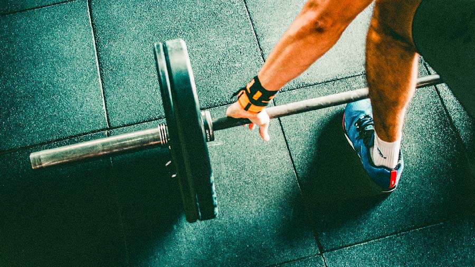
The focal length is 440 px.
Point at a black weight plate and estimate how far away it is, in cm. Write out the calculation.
Position in the image: (190, 126)
Opposite edges: (173, 40), (209, 218)
Span in pixels = √((209 - 173)² + (218 - 40)²) = 182 px
Actual span ≈ 39.4 cm
Distance = focal length × actual span / span in pixels = 440 × 39.4 / 182 = 95.3 cm
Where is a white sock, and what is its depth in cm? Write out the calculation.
Position in the image: (385, 152)
Opposite edges: (374, 132), (396, 164)
Span in pixels = √((396 - 374)² + (164 - 132)²) = 39 px
Actual span ≈ 11.2 cm
Distance = focal length × actual span / span in pixels = 440 × 11.2 / 39 = 126.4 cm
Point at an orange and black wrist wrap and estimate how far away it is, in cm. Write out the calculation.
Position in the image: (254, 96)
Opposite edges: (237, 99), (276, 92)
Span in pixels = √((276 - 237)² + (99 - 92)²) = 40 px
Actual span ≈ 9.5 cm
Distance = focal length × actual span / span in pixels = 440 × 9.5 / 40 = 104.5 cm
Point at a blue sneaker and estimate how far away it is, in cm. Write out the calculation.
Position in the image: (366, 141)
Opposite edges: (349, 103), (390, 191)
Span in pixels = √((390 - 349)² + (191 - 103)²) = 97 px
Actual span ≈ 29.6 cm
Distance = focal length × actual span / span in pixels = 440 × 29.6 / 97 = 134.3 cm
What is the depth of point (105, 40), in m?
1.54
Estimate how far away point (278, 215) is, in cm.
137.4
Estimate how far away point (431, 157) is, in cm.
143.1
